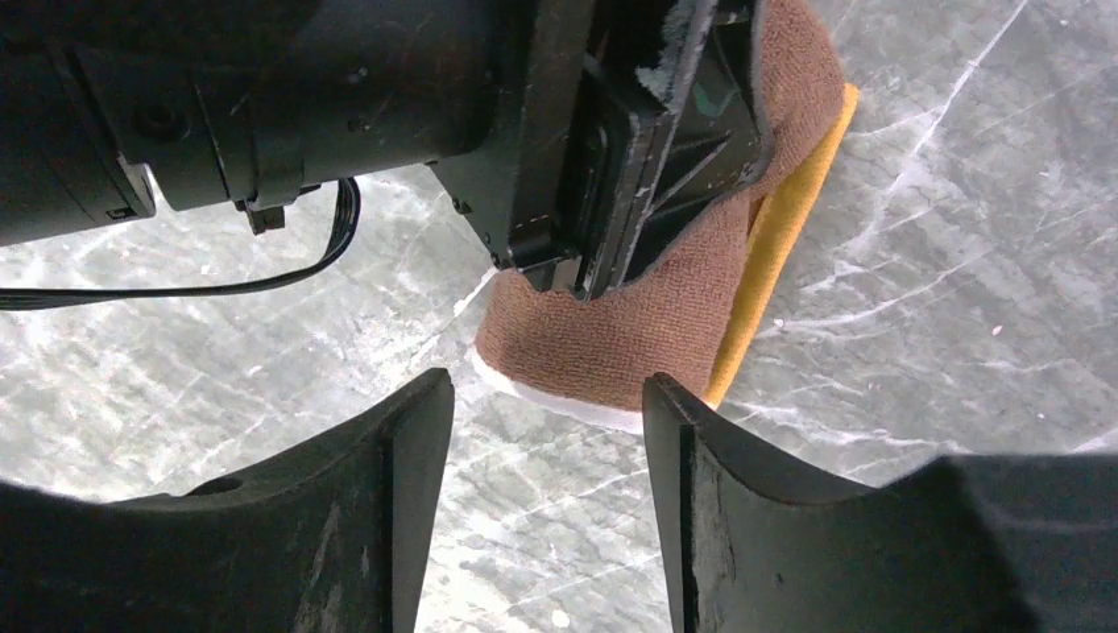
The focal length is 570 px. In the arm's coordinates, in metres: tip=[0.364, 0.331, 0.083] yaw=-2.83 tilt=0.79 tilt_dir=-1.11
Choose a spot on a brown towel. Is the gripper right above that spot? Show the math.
Brown towel: at (568, 348)
Going straight down, the gripper lands at: (556, 374)
Gap right in the picture ≈ 0.003 m
Gap up in the picture ≈ 0.007 m
Picture right, in the arm's axes = (cos(yaw), sin(yaw)) = (cos(-2.83), sin(-2.83)) = (-0.952, -0.307)
Picture up, in the arm's axes = (-sin(yaw), cos(yaw)) = (0.307, -0.952)
Move = gap right · picture right + gap up · picture up = 0.003 · (-0.952, -0.307) + 0.007 · (0.307, -0.952) = (-0.001, -0.008) m
Target = tip + move = (0.364, 0.331) + (-0.001, -0.008) = (0.363, 0.323) m
Distance to move = √((-0.001)² + (-0.008)²) = 0.008 m
Lined up (within 0.02 m)? 0.008 < 0.02, so yes
